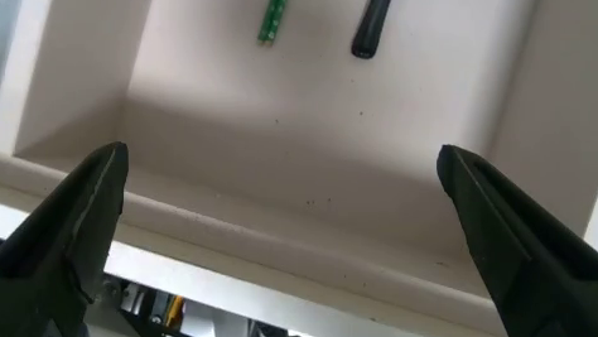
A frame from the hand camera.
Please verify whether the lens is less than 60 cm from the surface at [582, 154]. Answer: Yes
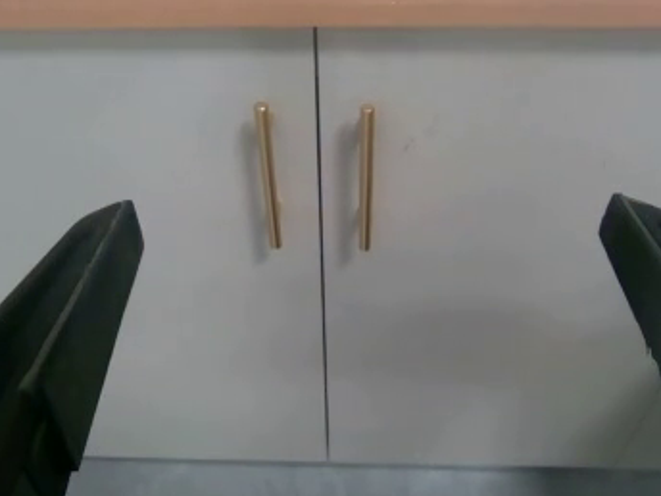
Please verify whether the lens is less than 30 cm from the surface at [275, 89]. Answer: No
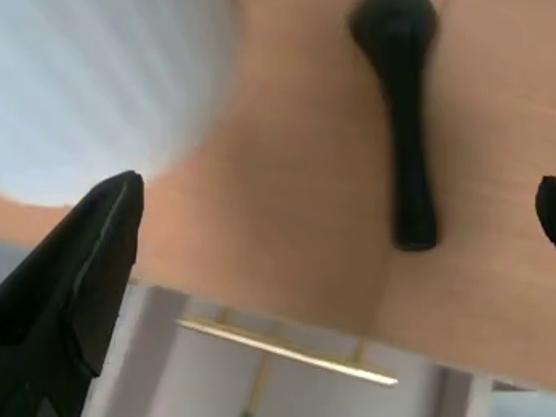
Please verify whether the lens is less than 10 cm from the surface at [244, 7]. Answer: No
